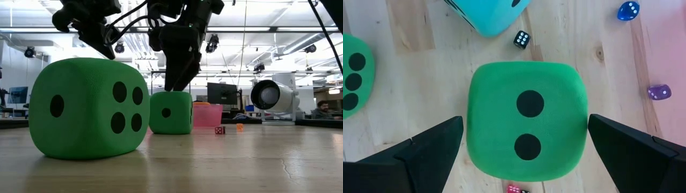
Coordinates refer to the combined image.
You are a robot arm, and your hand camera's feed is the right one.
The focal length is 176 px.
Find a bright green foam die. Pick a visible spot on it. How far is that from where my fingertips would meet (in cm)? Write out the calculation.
Where the fingertips would meet: at (530, 125), depth: about 10.9 cm
Bright green foam die: at (526, 124), depth: about 10.8 cm
Forward = object depth - fingertip depth = 10.8 - 10.9 = -0.1 cm
Right of the fingertips: about -0.3 cm
Down from the fingertips: about -0.1 cm
Total distance = sqrt(forward^2 + right^2 + down^2) = sqrt((-0.1)^2 + (-0.3)^2 + (-0.1)^2) = 0.3 cm
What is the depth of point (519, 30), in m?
0.183
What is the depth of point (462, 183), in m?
0.190
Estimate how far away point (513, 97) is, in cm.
10.8
